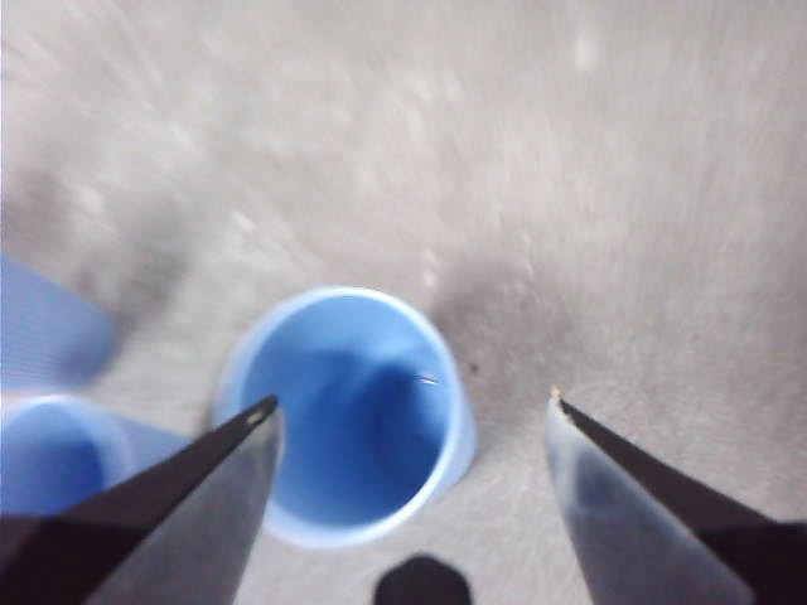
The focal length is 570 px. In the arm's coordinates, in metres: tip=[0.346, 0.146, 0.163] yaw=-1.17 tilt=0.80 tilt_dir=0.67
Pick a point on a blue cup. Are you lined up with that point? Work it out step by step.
Blue cup: at (359, 371)
Spot straight below the gripper: (450, 440)
Offset right in the image ≈ -0.052 m
Offset up in the image ≈ 0.041 m
Image right, in the arm's axes = (cos(yaw), sin(yaw)) = (cos(-1.17), sin(-1.17)) = (0.390, -0.921)
Image up, in the arm's axes = (-sin(yaw), cos(yaw)) = (0.921, 0.390)
Move = offset right × image right + offset up × image up = -0.052 × (0.390, -0.921) + 0.041 × (0.921, 0.390) = (0.017, 0.064) m
Goal = tip + move = (0.346, 0.146) + (0.017, 0.064) = (0.363, 0.210) m
Distance to move = √(0.017² + 0.064²) = 0.066 m
Lined up (within 0.02 m)? 0.066 ≥ 0.02, so no
